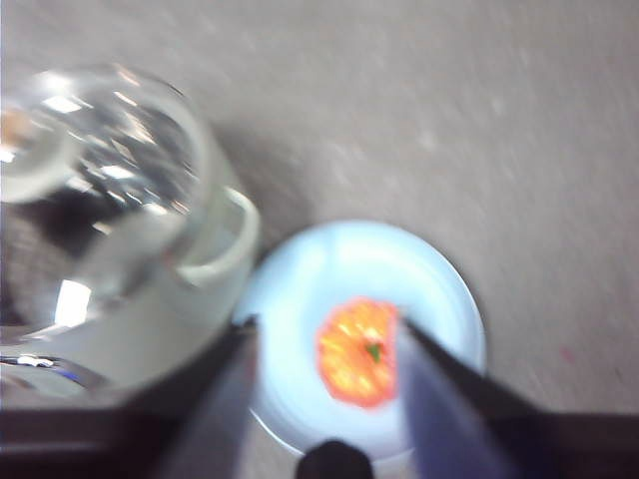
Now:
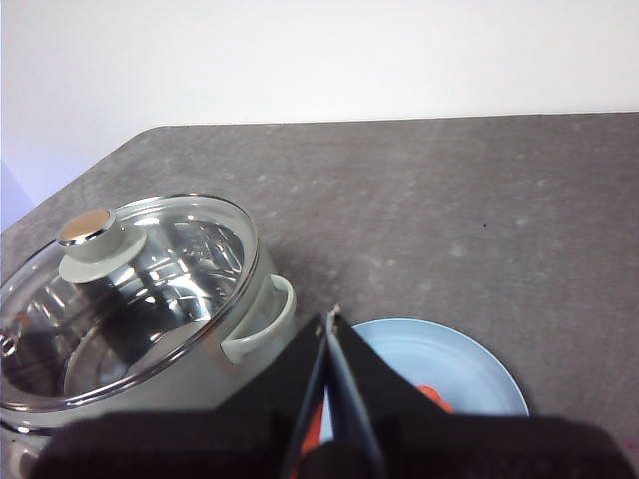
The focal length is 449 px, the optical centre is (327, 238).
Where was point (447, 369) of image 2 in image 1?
[407, 274]
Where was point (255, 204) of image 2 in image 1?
[202, 63]
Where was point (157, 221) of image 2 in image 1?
[83, 104]
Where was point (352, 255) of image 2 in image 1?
[316, 140]
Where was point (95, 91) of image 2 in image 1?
out of view
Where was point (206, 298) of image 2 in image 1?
[156, 192]
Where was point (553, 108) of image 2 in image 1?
out of view
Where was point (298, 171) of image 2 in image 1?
[251, 19]
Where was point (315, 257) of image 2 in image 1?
[274, 140]
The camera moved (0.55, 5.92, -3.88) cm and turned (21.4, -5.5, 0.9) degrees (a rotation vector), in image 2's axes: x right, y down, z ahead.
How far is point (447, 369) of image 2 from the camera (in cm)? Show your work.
Same point in image 1: (407, 274)
Lens distortion: small
With the camera's turn undone = (407, 274) rotated by (-21.4, 5.5, -0.9) degrees = (466, 458)
Shift in y = 458 - 369 = 89 px
Pixels from centre = 458 - 238 = 220 px
Depth = (focal length · move down - pixels from centre · move ahead) / shift = (449 · 5.92 - 220 · (-3.88)) / 89 = (2658.08 - (-853.6)) / 89 = 3511.68 / 89 = 39.5 cm
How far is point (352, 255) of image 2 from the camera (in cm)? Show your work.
Same point in image 1: (316, 140)
Lens distortion: small
With the camera's turn undone = (316, 140) rotated by (-21.4, 5.5, -0.9) degrees = (359, 310)
Shift in y = 310 - 255 = 55 px
Pixels from centre = 310 - 238 = 72 px
Depth = (focal length · move down - pixels from centre · move ahead) / shift = (449 · 5.92 - 72 · (-3.88)) / 55 = (2658.08 - (-279.36)) / 55 = 2937.44 / 55 = 53.4 cm
